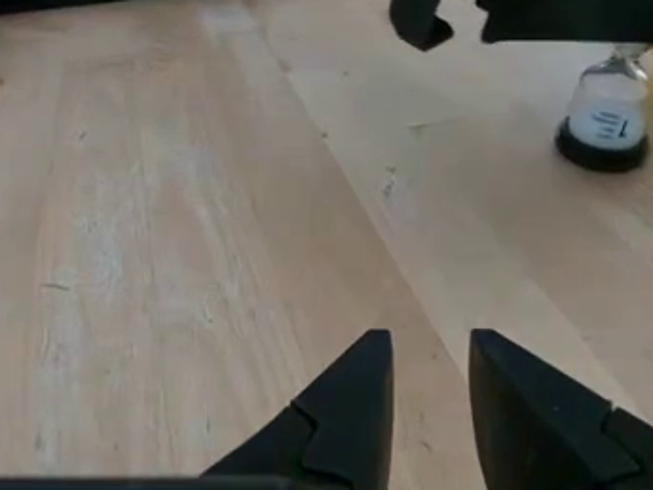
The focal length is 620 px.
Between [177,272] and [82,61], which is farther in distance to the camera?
[82,61]

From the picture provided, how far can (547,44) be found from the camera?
1.378 feet

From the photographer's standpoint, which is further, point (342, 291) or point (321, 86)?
point (321, 86)

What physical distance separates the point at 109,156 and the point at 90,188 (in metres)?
0.031

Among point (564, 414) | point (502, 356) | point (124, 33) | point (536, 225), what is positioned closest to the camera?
point (564, 414)

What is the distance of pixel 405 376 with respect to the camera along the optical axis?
204 mm

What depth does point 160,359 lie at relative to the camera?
0.714 ft

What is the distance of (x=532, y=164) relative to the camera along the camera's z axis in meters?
0.300

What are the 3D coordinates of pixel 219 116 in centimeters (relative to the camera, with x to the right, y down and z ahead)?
(-6.1, -7.4, 36.1)

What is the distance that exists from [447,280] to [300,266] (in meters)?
0.059

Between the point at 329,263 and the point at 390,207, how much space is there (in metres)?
0.046

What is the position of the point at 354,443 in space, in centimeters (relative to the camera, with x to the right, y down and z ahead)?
(0.3, 2.1, 6.5)

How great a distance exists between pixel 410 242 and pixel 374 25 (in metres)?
0.264

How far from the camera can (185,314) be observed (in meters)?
0.235

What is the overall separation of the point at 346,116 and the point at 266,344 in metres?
0.174

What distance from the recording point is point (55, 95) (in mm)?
398

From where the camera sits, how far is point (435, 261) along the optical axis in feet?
0.815

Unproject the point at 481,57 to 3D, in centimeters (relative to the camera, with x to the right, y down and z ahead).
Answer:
(10.5, -12.6, 40.8)

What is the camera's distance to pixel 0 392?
21.2 centimetres

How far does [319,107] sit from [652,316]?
0.219m

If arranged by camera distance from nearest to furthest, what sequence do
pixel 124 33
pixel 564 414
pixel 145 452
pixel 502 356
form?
1. pixel 564 414
2. pixel 502 356
3. pixel 145 452
4. pixel 124 33

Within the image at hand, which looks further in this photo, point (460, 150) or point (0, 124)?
point (0, 124)

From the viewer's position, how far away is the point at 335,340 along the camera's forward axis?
21.8 centimetres
